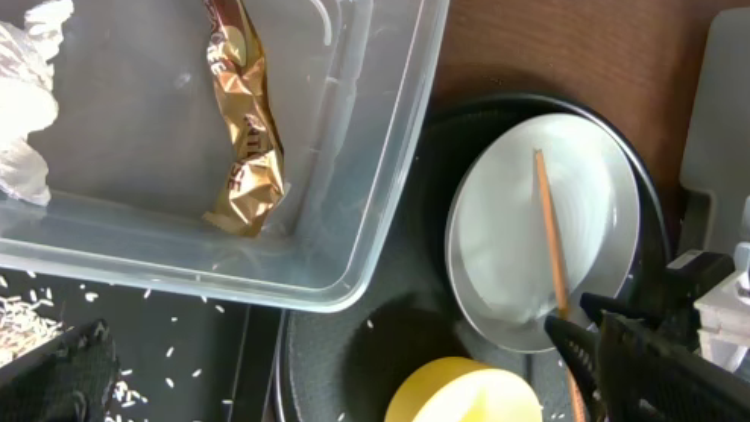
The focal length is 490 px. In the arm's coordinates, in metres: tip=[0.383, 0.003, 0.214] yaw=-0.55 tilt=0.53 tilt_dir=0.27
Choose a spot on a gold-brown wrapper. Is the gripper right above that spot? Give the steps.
Gold-brown wrapper: pixel (252, 193)
Spot straight below the gripper: (227, 203)
Error right in the image ≈ 0.013 m
Error up in the image ≈ 0.006 m
Image right, in the arm's axes = (cos(yaw), sin(yaw)) = (cos(-0.55), sin(-0.55)) = (0.853, -0.523)
Image up, in the arm's axes = (-sin(yaw), cos(yaw)) = (0.523, 0.853)
Move = error right × image right + error up × image up = 0.013 × (0.853, -0.523) + 0.006 × (0.523, 0.853) = (0.014, -0.002) m
Target = tip + move = (0.383, 0.003) + (0.014, -0.002) = (0.397, 0.001) m
Length of the move = √(0.014² + (-0.002)²) = 0.014 m
Lined up (within 0.02 m)? 0.014 < 0.02, so yes
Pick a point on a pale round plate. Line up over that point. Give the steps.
Pale round plate: pixel (498, 258)
Spot straight below the gripper: (227, 203)
Error right in the image ≈ 0.208 m
Error up in the image ≈ -0.058 m
Image right, in the arm's axes = (cos(yaw), sin(yaw)) = (cos(-0.55), sin(-0.55)) = (0.853, -0.523)
Image up, in the arm's axes = (-sin(yaw), cos(yaw)) = (0.523, 0.853)
Move = error right × image right + error up × image up = 0.208 × (0.853, -0.523) + (-0.058) × (0.523, 0.853) = (0.147, -0.158) m
Target = tip + move = (0.383, 0.003) + (0.147, -0.158) = (0.530, -0.155) m
Length of the move = √(0.147² + (-0.158)²) = 0.216 m
Lined up before moving (within 0.02 m)? 0.216 ≥ 0.02, so no
